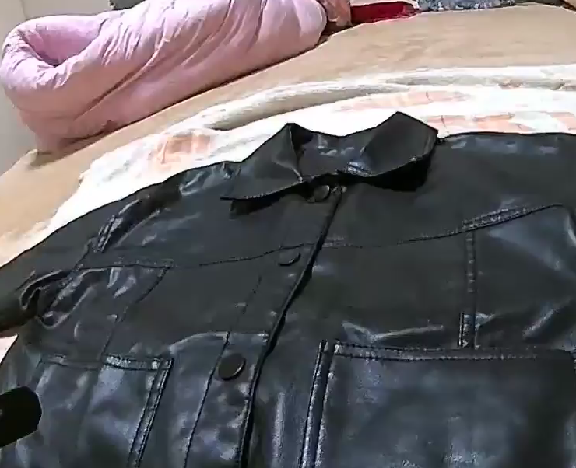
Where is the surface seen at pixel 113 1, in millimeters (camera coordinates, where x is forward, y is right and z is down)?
(2202, -981, -1252)

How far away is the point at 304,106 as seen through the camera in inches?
27.77

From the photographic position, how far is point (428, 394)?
200 millimetres

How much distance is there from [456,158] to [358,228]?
11.7cm

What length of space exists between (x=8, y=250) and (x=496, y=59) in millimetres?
884

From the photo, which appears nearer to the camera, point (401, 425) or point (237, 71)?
point (401, 425)

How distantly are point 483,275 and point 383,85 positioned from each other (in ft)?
1.627

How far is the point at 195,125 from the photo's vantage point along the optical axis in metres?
0.709

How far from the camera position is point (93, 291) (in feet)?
1.253

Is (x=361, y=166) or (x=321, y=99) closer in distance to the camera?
(x=361, y=166)

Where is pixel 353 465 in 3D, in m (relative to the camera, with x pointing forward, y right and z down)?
(0.183, 0.025, 0.097)

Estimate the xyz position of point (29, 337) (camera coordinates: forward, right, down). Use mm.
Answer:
(351, -220, 70)

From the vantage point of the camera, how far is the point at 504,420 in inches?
6.93

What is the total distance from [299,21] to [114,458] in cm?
133.9

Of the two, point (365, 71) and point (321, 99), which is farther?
point (365, 71)

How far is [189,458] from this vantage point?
210 mm

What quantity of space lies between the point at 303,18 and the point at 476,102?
0.950 meters

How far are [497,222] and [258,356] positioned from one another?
172 mm

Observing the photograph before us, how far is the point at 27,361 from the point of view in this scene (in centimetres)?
32.4

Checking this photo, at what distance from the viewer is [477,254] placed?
27.2 cm

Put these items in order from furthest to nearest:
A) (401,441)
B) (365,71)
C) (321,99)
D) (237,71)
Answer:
(237,71) > (365,71) > (321,99) > (401,441)

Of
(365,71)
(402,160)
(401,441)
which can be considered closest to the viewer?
(401,441)

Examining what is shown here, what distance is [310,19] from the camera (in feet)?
4.562
